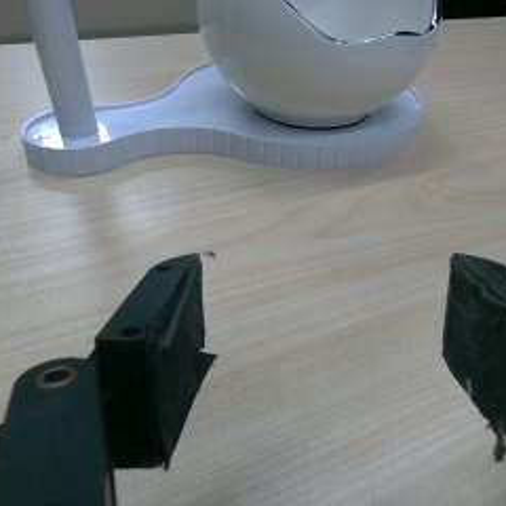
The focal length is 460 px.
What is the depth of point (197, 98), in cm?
29.5
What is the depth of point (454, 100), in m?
0.366
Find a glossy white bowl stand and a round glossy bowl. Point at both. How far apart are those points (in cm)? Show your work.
Glossy white bowl stand: pixel (83, 140), depth ≈ 24.2 cm
Round glossy bowl: pixel (317, 57), depth ≈ 22.0 cm
Gap across the image ≈ 12.7 cm
Depth gap = 24.2 - 22.0 = 2.2 cm
Total distance = √(gap across the image² + depth gap²) = √(12.7² + 2.2²) = 12.9 cm
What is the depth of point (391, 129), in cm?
27.8
